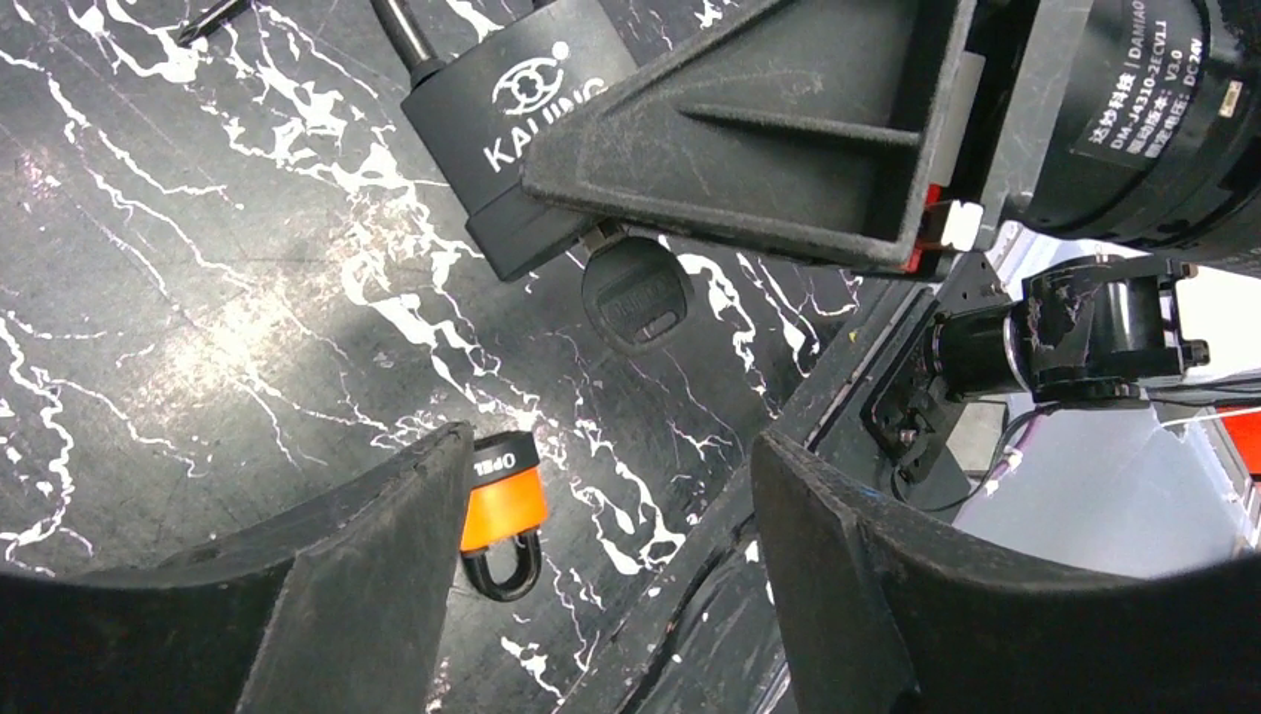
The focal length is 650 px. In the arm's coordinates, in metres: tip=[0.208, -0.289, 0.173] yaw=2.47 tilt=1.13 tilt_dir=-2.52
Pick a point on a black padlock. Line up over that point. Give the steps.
Black padlock: at (488, 100)
Spot straight below the gripper: (431, 457)
Error right in the image: about -0.034 m (measured in the arm's xy plane; from this camera angle, the point appears right of the landing spot)
Error up in the image: about 0.072 m
Image right, in the arm's axes = (cos(yaw), sin(yaw)) = (cos(2.47), sin(2.47)) = (-0.783, 0.622)
Image up, in the arm's axes = (-sin(yaw), cos(yaw)) = (-0.622, -0.783)
Move = error right * image right + error up * image up = -0.034 * (-0.783, 0.622) + 0.072 * (-0.622, -0.783) = (-0.018, -0.078) m
Target = tip + move = (0.208, -0.289) + (-0.018, -0.078) = (0.190, -0.367) m
Distance to move = sqrt((-0.018)^2 + (-0.078)^2) = 0.080 m
Lined up before the move (within 0.02 m)? 0.080 >= 0.02, so no
